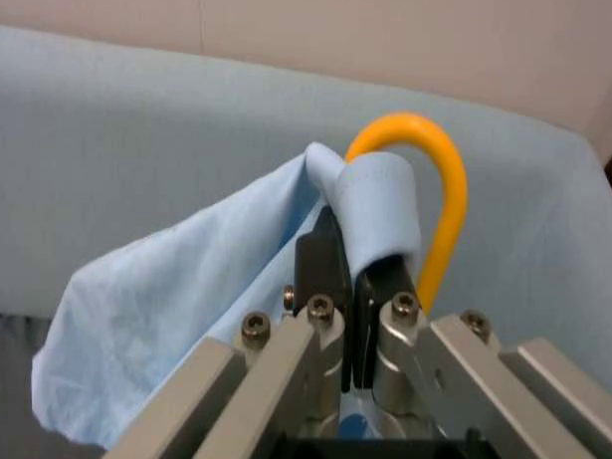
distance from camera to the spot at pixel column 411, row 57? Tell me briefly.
The spot at pixel column 411, row 57 appears at a camera distance of 51.3 centimeters.

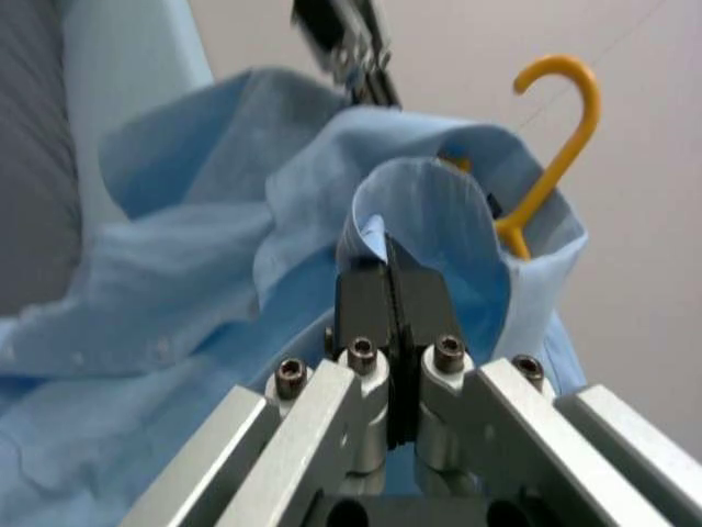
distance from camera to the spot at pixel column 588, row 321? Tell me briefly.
The spot at pixel column 588, row 321 appears at a camera distance of 52.6 centimeters.

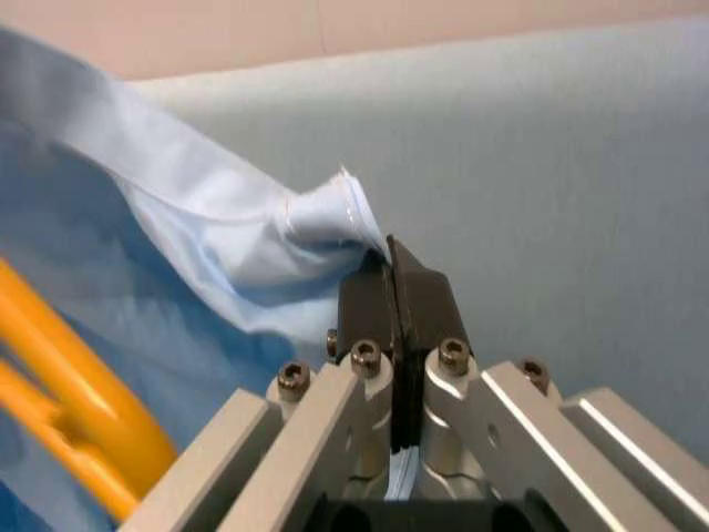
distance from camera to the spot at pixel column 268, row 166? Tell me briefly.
The spot at pixel column 268, row 166 appears at a camera distance of 55.5 centimeters.

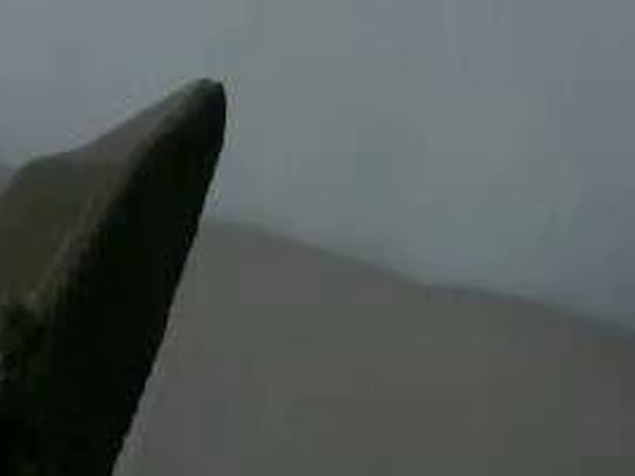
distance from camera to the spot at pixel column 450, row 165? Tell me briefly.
The spot at pixel column 450, row 165 appears at a camera distance of 79.0 centimeters.

